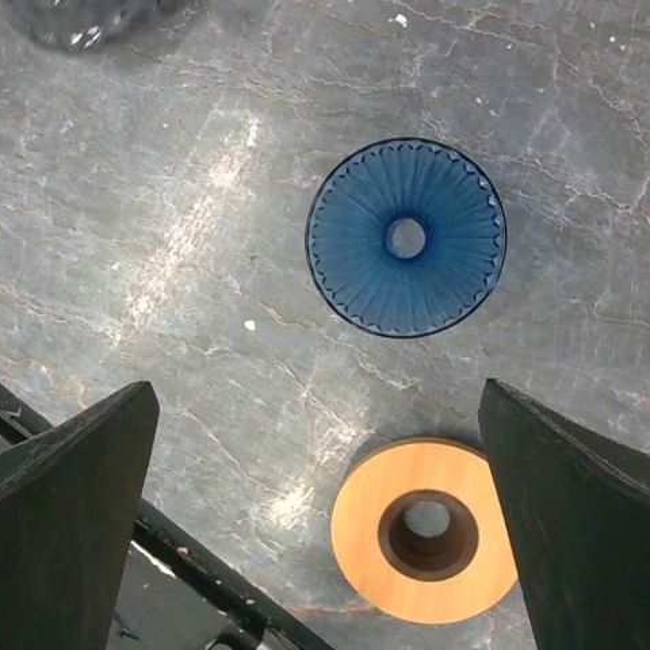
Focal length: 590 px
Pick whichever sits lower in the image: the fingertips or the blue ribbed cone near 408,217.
In the image, the fingertips appear lower than the blue ribbed cone near 408,217.

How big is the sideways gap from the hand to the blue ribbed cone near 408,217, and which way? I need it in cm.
Should be 5.4cm to the right.

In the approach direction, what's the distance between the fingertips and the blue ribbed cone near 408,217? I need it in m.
Around 0.189m to go.

